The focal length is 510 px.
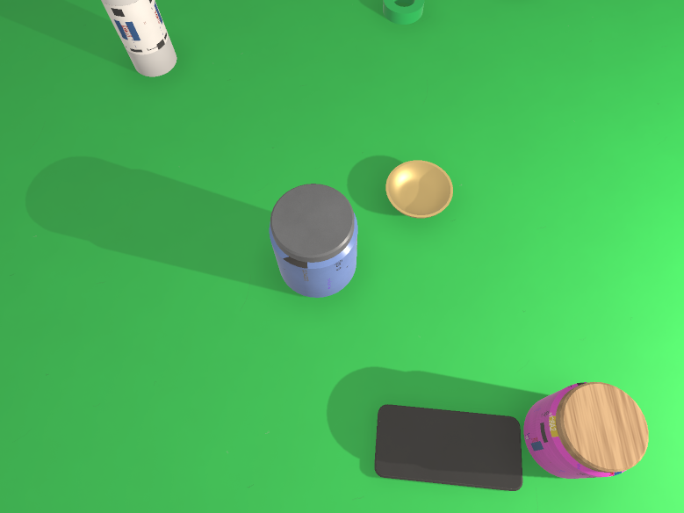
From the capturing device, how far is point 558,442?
0.437m

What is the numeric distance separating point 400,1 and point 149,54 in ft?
1.226

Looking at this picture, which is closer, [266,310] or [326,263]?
[326,263]

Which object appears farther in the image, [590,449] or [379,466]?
[379,466]

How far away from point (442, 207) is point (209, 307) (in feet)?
0.954

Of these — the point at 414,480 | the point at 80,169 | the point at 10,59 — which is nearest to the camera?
the point at 414,480

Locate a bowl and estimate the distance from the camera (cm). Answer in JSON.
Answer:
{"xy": [419, 189], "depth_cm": 63.1}

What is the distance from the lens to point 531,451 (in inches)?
19.51

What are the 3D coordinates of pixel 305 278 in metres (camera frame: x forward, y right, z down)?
(0.521, -0.038, 0.022)

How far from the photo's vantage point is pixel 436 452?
501 mm

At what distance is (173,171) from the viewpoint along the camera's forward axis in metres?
0.650

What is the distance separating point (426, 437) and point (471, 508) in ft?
0.247

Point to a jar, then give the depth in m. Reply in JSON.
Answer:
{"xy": [586, 431], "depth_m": 0.424}

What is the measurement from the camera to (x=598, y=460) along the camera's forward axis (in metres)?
0.414

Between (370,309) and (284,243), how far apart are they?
0.461 feet

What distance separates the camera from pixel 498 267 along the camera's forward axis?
591mm

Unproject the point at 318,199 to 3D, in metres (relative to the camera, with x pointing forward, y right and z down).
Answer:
(0.506, -0.024, -0.056)

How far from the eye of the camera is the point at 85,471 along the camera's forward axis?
0.505 m

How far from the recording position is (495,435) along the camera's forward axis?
0.507m
